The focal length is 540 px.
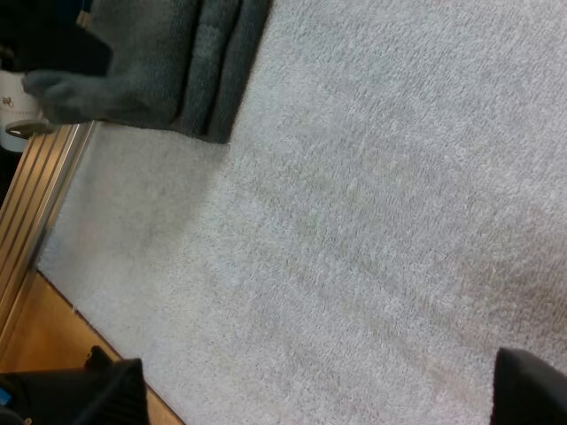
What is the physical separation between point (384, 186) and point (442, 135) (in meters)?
0.048

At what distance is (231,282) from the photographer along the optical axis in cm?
41.8

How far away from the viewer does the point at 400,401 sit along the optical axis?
12.83 inches

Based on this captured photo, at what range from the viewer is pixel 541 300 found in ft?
0.949

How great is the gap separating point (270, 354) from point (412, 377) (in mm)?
108

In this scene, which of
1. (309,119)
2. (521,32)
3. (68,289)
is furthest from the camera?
(68,289)

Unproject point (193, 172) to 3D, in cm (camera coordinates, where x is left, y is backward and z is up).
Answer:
(8.2, -45.8, 4.1)

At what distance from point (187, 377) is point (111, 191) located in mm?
200

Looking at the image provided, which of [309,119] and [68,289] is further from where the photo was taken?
[68,289]

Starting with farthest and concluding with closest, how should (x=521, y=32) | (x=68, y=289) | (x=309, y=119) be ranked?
(x=68, y=289) → (x=309, y=119) → (x=521, y=32)

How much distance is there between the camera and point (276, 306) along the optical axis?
0.390 m

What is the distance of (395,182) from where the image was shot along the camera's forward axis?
0.347m

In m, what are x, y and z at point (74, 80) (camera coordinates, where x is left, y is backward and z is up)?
(0.164, -0.416, 0.108)

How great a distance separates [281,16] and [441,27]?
0.441ft

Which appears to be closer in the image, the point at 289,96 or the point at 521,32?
the point at 521,32

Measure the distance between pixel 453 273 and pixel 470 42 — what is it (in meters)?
0.140

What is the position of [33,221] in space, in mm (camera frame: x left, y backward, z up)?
(277, -587, -1)

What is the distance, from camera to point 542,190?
0.296 metres

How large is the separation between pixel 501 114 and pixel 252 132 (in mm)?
188

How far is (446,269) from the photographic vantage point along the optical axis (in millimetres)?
320

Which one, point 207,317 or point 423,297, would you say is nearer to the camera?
point 423,297

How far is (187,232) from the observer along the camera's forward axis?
454 millimetres

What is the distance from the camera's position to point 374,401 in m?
0.335
